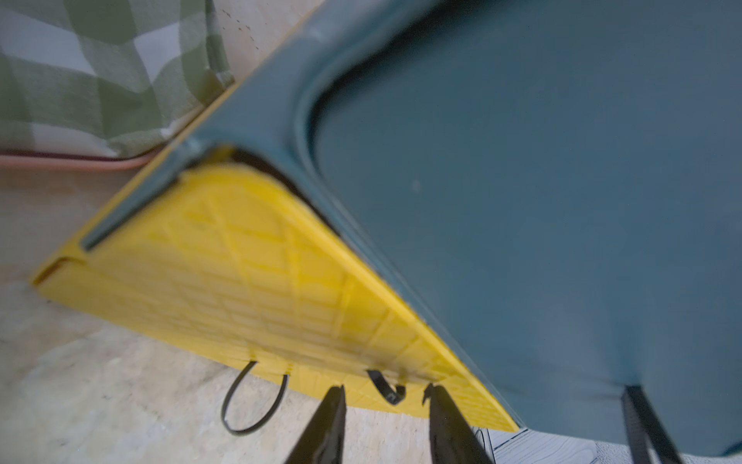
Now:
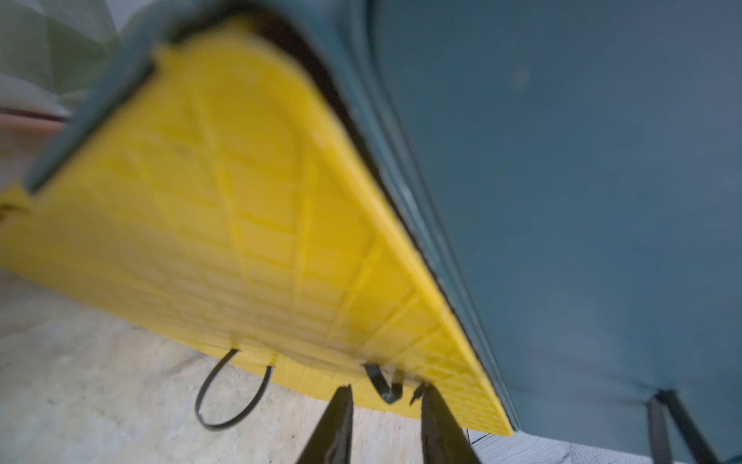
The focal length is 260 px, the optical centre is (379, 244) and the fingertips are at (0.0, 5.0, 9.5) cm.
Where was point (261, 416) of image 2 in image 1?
[281, 414]
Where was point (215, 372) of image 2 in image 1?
[238, 382]
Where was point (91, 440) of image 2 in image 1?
[137, 431]
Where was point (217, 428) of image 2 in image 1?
[242, 433]
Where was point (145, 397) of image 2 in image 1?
[180, 395]
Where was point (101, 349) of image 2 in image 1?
[143, 352]
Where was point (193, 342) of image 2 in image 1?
[217, 356]
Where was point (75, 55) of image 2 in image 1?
[119, 106]
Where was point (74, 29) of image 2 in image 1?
[118, 84]
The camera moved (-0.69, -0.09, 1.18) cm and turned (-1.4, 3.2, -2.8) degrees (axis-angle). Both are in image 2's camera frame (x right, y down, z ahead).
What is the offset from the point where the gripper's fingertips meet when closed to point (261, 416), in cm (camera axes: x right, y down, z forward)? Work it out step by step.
Match in image 1: (281, 414)
Lens distortion: small, but non-square pixels can throw off triangulation
Depth ≈ 17.0 cm
Right of the camera ≈ -7.8 cm
Down from the camera ≈ 10.5 cm
From the fingertips = (right, down, depth) - fingertips = (-7.8, 10.5, 17.0) - (0.0, 5.0, 9.5) = (-7.8, 5.5, 7.5) cm
Between the fingers? no
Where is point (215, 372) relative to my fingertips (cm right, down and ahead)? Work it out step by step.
Match in image 1: (238, 382)
Lens distortion: small, but non-square pixels can throw off triangulation
Depth ≈ 12.8 cm
Right of the camera ≈ -8.1 cm
Down from the camera ≈ 5.9 cm
From the fingertips = (right, down, depth) - fingertips = (-8.1, 5.9, 12.8) - (0.0, 5.0, 9.5) = (-8.1, 0.9, 3.3) cm
Between the fingers? no
